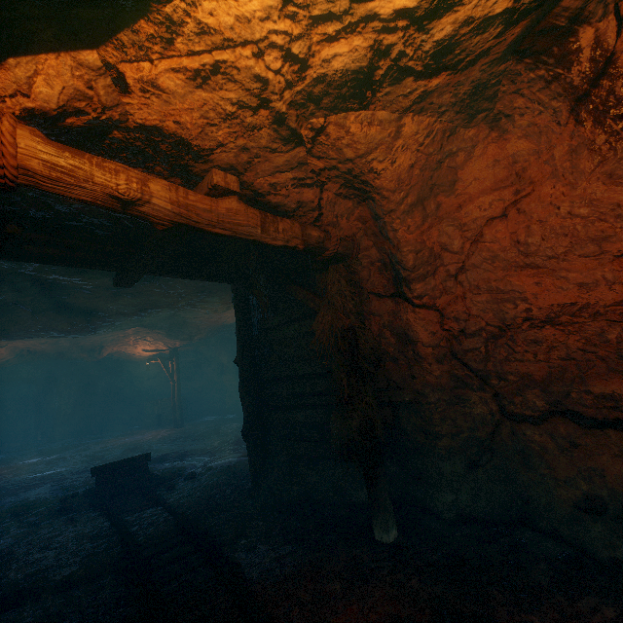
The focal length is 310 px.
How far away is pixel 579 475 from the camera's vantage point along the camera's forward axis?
317cm

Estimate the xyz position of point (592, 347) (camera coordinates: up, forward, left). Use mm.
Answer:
(-346, 3037, -2738)

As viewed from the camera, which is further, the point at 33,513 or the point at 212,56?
the point at 33,513

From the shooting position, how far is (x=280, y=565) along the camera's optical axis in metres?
3.55

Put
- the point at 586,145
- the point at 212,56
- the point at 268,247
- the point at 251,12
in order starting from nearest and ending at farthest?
the point at 251,12, the point at 212,56, the point at 586,145, the point at 268,247

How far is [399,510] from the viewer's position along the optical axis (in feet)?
15.0

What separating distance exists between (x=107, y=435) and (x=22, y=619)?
19.9 meters

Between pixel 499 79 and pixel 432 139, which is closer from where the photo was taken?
pixel 499 79

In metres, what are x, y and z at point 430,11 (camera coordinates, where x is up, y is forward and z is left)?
(2.05, 2.12, -0.81)

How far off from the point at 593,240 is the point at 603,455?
2081 mm

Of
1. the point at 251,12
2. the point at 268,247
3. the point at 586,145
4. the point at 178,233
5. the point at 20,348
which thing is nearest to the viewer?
the point at 251,12

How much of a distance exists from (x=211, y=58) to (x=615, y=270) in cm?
387

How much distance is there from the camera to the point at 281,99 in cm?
276

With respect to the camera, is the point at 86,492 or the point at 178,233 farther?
the point at 86,492

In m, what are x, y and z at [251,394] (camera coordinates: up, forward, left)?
(-1.60, 6.00, 1.15)

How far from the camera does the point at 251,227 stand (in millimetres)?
3225

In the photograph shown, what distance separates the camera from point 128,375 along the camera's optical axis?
950 inches

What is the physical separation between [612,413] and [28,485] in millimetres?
13833

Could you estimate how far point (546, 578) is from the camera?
297cm

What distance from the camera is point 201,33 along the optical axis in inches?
83.1

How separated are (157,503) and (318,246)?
19.6 feet

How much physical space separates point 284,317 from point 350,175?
2.88 meters

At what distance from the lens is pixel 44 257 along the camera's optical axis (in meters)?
4.05
